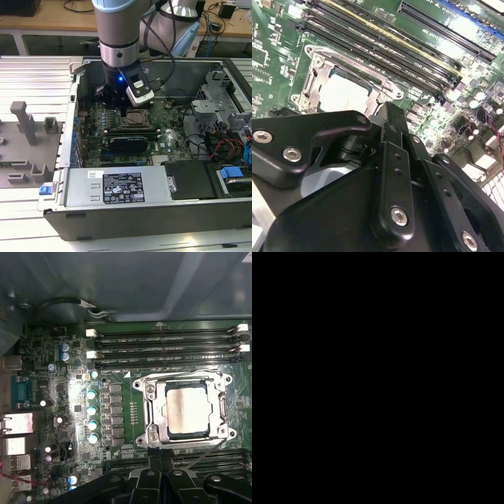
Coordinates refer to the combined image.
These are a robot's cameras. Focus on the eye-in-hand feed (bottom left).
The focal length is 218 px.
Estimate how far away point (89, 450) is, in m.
0.213
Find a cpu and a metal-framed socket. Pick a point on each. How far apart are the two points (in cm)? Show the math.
Cpu: at (189, 411), depth ≈ 21.6 cm
Metal-framed socket: at (151, 411), depth ≈ 21.6 cm
Difference in the image plane ≈ 3.8 cm
Depth difference = 21.6 - 21.6 = 0.0 cm
Straight-line distance = √(difference in the image plane² + depth difference²) = √(3.8² + 0.0²) = 3.8 cm
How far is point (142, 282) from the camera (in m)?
0.151
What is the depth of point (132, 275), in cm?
14.2
